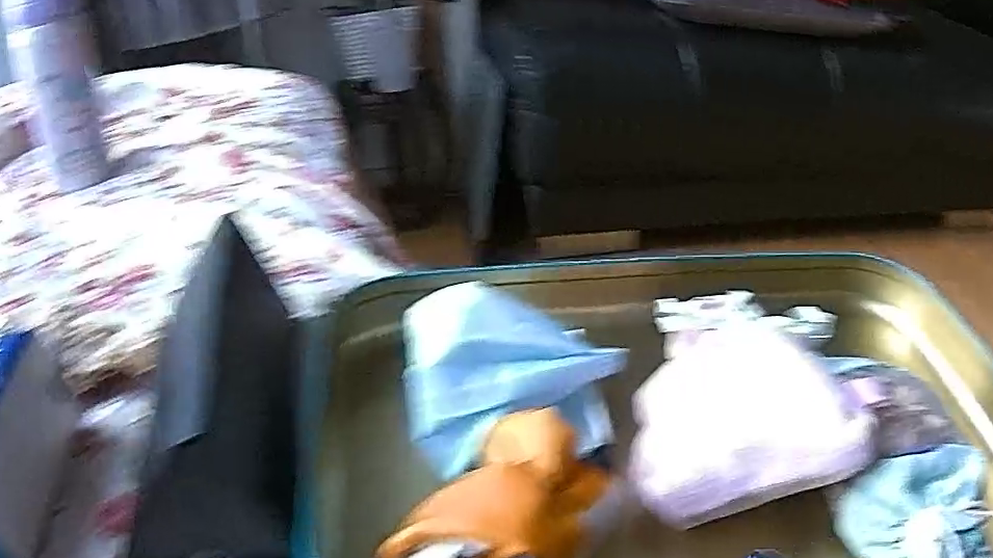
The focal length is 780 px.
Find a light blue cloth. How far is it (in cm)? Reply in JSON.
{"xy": [485, 355], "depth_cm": 28.6}
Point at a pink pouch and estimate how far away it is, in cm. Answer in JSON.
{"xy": [745, 421], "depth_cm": 25.0}
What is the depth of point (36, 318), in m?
0.394
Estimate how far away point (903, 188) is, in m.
1.165
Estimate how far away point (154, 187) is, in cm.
53.7
